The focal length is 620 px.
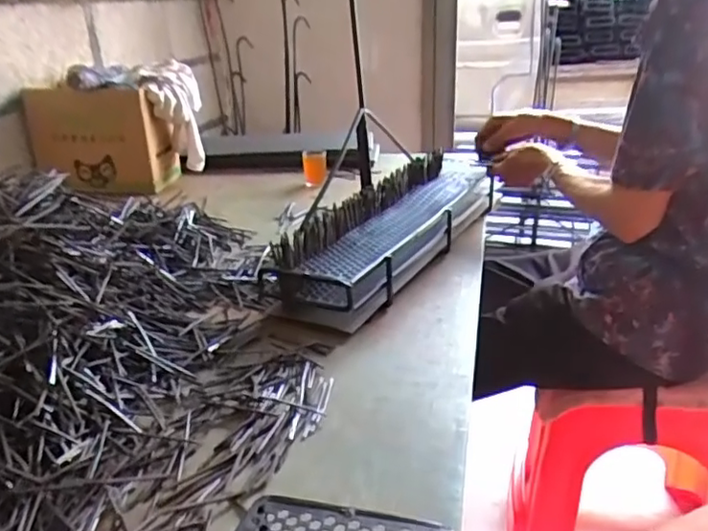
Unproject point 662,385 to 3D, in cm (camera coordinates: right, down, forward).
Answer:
(44.6, 17.4, 90.7)

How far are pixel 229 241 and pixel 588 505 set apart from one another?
94.0 centimetres

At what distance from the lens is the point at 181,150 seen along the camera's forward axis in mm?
1591

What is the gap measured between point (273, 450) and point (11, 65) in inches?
51.74

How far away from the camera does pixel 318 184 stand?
4.944 feet

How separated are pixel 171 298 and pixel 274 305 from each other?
0.524 ft

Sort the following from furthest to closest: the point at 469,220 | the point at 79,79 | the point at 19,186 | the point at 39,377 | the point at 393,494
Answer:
the point at 79,79 > the point at 469,220 > the point at 19,186 > the point at 39,377 > the point at 393,494

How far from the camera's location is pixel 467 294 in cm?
93.1

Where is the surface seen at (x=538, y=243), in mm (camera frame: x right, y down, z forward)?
(799, -93, 2704)

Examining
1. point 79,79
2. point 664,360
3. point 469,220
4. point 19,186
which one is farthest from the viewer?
point 79,79

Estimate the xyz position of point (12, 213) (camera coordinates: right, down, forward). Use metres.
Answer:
(-0.387, -0.059, 0.702)

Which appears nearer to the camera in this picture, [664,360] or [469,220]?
[664,360]

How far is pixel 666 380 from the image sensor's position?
2.974ft

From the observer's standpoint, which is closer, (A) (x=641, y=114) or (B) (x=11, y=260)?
(B) (x=11, y=260)

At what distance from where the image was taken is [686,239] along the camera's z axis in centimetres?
84.3

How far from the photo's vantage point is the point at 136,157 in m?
1.51

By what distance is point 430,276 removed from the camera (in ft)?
3.21

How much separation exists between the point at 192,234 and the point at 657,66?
761 millimetres

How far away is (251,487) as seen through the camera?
1.840ft

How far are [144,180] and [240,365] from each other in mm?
950

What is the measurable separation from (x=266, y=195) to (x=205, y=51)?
3.834 ft

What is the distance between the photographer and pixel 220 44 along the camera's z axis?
7.503ft

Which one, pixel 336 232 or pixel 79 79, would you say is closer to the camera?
pixel 336 232
